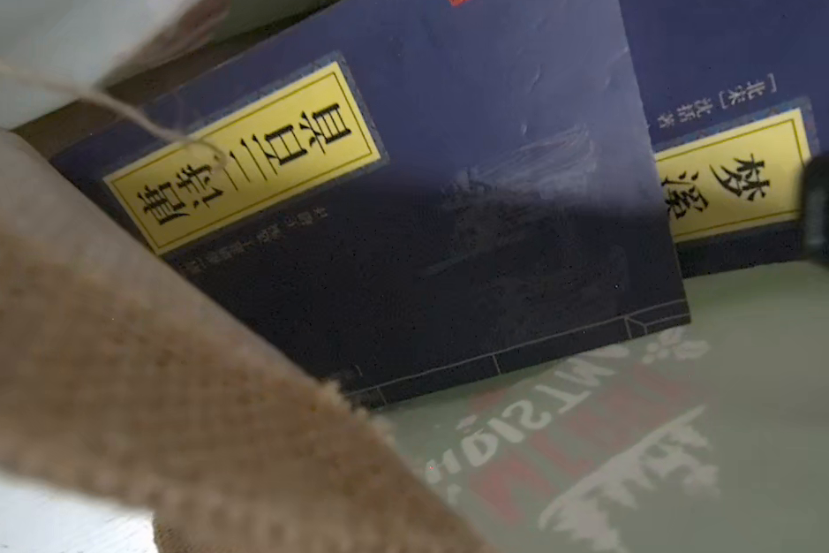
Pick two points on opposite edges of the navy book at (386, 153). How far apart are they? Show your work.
Physical size ≈ 12.8 cm
Endpoints: (316, 14), (498, 372)
Apparent size = √((498 − 316)² + (372 − 14)²) = 402 px
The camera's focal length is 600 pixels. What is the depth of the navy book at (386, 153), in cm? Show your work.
Depth = focal length × physical size / apparent size = 600 × 12.8 / 402 = 19.1 cm
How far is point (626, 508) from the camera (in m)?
0.153
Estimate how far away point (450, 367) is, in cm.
23.0
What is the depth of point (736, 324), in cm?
19.4
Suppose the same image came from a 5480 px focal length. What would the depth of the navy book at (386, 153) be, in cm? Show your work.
Depth = focal length × physical size / apparent size = 5480 × 12.8 / 402 = 174.5 cm
